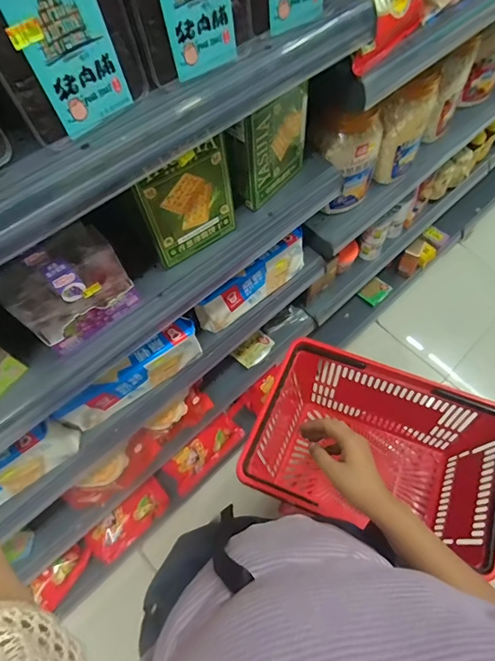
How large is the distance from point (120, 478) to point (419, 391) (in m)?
0.665

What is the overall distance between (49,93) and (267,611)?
1.351 ft

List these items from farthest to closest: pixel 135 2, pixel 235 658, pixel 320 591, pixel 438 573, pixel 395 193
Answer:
pixel 395 193
pixel 438 573
pixel 135 2
pixel 320 591
pixel 235 658

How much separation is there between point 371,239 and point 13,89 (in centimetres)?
92.6

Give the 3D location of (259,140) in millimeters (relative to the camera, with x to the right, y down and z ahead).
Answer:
(19, -245, 532)

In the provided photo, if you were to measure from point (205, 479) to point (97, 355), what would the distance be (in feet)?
2.337

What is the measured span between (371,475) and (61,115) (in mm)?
464

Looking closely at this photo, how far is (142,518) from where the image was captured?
1.110m

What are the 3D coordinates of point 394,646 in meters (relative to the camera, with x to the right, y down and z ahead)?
(0.087, 0.185, 0.218)

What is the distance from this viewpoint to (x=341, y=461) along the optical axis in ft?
1.561

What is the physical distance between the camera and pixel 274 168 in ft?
1.957

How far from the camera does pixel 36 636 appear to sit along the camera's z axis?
0.252 metres

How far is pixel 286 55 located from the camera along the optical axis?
17.46 inches

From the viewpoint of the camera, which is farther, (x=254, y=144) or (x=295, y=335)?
(x=295, y=335)

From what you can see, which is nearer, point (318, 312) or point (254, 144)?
point (254, 144)

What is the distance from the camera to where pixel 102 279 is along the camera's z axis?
0.482m

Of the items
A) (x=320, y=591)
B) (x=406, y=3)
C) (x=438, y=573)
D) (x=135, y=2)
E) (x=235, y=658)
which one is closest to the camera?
(x=235, y=658)

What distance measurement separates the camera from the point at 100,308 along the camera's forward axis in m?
0.516

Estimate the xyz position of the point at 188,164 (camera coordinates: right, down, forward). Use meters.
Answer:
(-0.064, -0.190, 0.481)

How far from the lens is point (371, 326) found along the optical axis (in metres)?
1.479

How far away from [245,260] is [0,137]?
16.39 inches

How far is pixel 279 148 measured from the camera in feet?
1.894

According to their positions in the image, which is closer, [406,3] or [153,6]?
[153,6]
